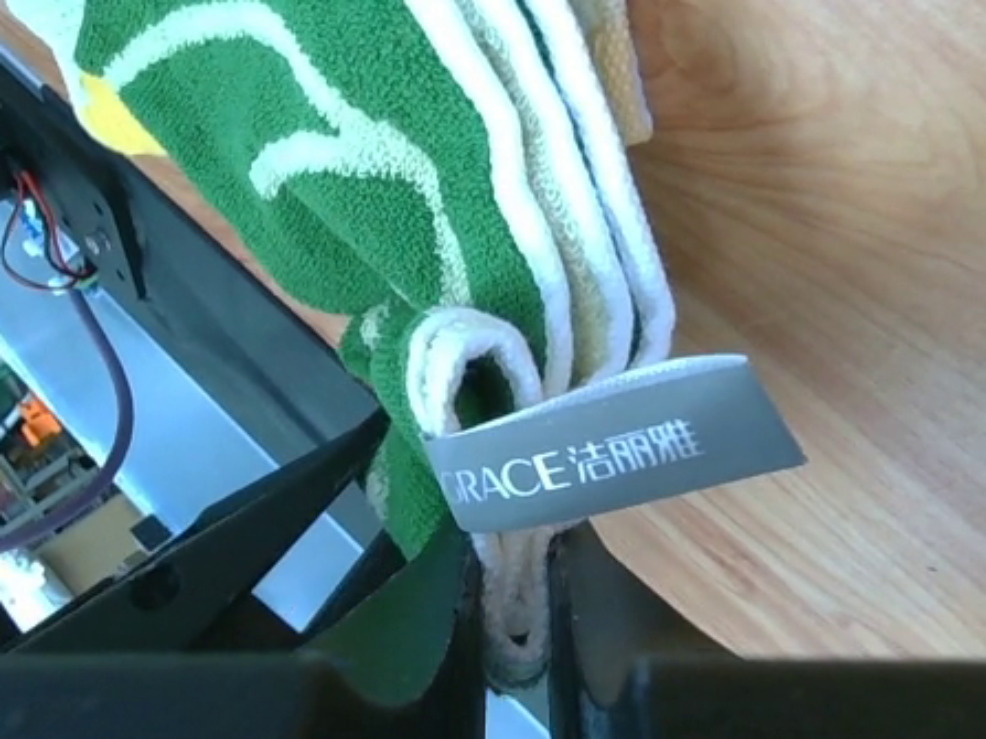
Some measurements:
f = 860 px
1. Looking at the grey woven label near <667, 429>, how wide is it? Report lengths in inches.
0.6 inches.
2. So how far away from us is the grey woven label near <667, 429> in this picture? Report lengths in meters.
0.093 meters.
